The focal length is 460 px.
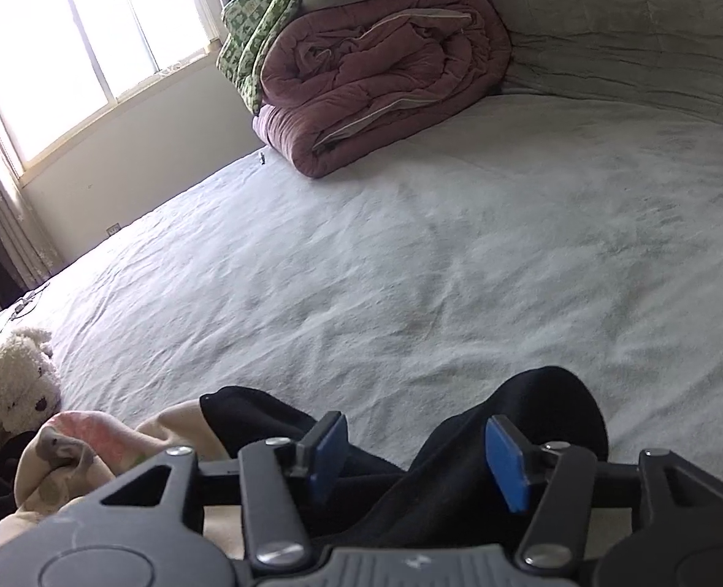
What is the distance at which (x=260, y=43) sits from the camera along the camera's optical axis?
80.8cm

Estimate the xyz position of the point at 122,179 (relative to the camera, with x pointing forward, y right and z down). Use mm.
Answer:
(2198, -1318, -626)

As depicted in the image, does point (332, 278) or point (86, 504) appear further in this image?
point (332, 278)

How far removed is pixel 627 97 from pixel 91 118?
8.305ft

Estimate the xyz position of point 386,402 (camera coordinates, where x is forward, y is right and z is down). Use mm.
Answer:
(295, 15, 71)

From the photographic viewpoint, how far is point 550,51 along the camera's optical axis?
705mm

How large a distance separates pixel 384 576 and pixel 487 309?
0.977 feet

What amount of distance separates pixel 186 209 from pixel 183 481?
1136 millimetres

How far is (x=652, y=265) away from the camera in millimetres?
289

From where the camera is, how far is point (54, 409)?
50.9 centimetres

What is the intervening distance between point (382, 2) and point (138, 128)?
1.863 m

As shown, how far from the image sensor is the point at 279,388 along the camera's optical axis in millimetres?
355

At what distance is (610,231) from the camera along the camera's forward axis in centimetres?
34.2

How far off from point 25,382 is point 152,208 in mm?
2045

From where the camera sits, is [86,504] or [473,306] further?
[473,306]

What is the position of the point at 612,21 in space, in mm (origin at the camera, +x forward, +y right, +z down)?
(533, 369, -429)

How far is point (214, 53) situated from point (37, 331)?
204.7cm

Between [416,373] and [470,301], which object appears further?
[470,301]

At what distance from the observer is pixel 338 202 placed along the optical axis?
25.84 inches

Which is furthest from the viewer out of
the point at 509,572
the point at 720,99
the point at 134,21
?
the point at 134,21

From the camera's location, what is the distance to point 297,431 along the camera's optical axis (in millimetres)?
259

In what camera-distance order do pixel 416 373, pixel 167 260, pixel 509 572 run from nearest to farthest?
pixel 509 572
pixel 416 373
pixel 167 260

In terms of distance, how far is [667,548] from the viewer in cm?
4.6
